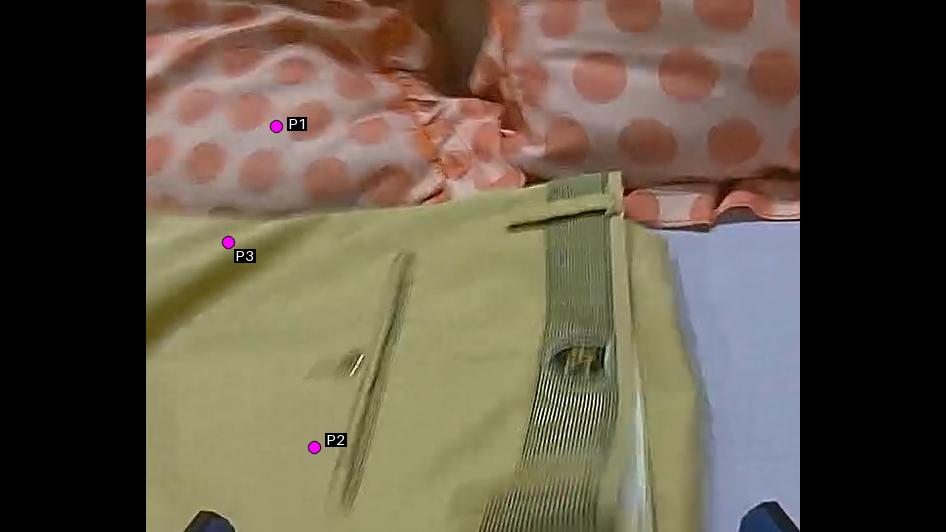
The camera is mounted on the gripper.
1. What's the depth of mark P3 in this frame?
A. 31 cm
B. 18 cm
A.
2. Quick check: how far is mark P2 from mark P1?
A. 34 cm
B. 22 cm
B.
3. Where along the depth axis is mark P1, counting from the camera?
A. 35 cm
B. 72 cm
A.
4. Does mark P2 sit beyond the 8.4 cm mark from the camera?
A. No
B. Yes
B.
